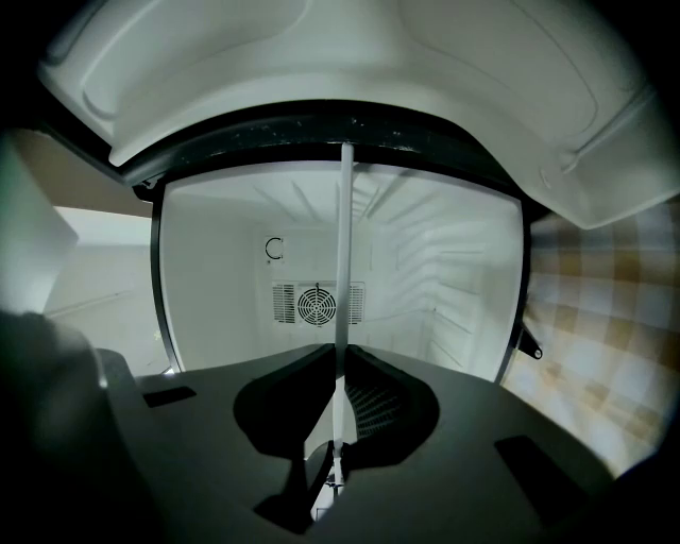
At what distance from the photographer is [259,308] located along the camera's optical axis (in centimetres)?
29.4

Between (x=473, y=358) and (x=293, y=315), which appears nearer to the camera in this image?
(x=473, y=358)

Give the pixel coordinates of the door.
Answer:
(351, 75)

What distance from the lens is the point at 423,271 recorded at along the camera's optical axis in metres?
0.309

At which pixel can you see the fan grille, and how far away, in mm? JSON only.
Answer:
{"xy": [317, 304], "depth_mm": 294}

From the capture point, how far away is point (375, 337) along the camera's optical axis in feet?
1.034

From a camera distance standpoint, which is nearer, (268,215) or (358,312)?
(268,215)

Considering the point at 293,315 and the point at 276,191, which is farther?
the point at 293,315

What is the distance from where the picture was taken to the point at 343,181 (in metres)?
0.095

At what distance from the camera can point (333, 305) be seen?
29.1cm

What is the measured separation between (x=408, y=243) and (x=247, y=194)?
0.267 m

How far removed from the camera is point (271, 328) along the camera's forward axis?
30.1 cm

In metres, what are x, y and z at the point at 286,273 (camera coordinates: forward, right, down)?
(0.286, -0.102, 0.008)

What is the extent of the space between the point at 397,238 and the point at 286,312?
255 mm

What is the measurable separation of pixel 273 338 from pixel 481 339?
37.4 cm

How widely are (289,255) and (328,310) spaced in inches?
4.86

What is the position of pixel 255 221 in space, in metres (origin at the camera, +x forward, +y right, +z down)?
(0.256, -0.151, -0.083)

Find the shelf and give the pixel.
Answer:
(344, 255)

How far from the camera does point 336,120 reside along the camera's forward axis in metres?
0.079

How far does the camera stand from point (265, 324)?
0.299m
